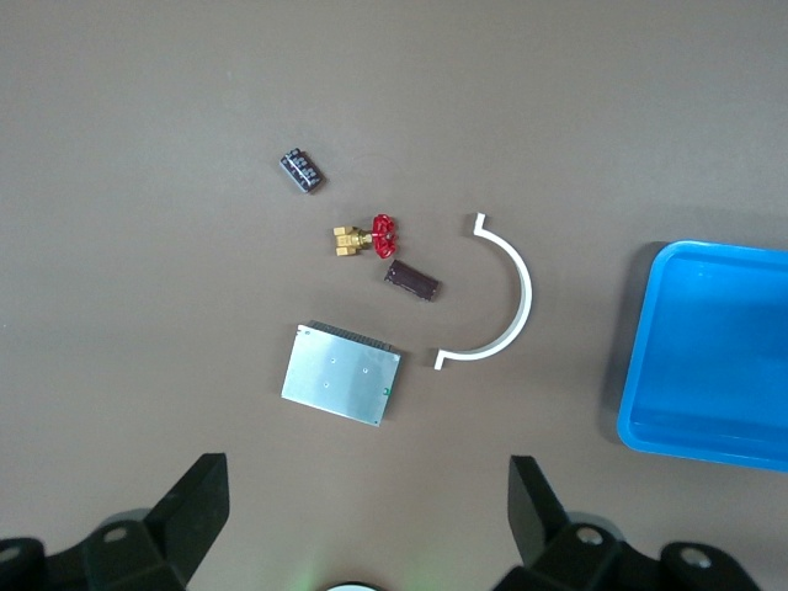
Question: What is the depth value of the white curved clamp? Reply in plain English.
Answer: About 57.2 cm.

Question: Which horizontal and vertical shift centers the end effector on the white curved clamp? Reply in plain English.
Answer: 16.3 cm to the right and 3.6 cm up, then it's aligned.

